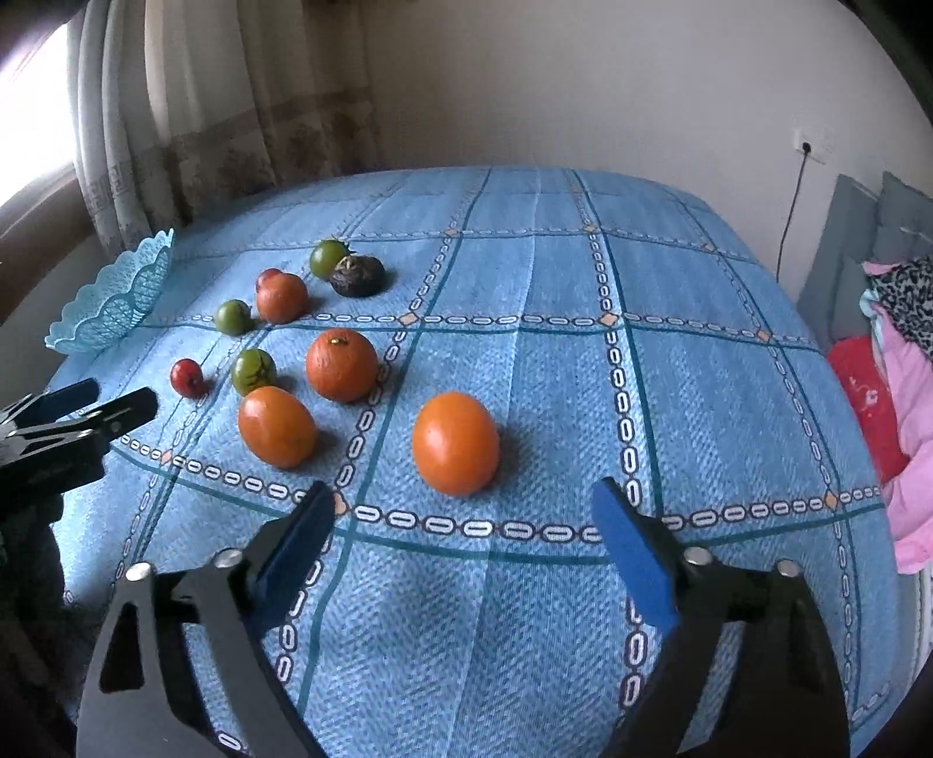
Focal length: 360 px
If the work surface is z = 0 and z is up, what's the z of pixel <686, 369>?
About 0.0 cm

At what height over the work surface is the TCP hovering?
About 1.6 cm

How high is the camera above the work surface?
About 13.7 cm

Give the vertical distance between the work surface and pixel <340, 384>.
About 1.8 cm

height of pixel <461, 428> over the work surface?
About 2.8 cm

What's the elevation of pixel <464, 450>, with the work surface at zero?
About 2.5 cm

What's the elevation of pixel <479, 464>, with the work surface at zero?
About 2.0 cm

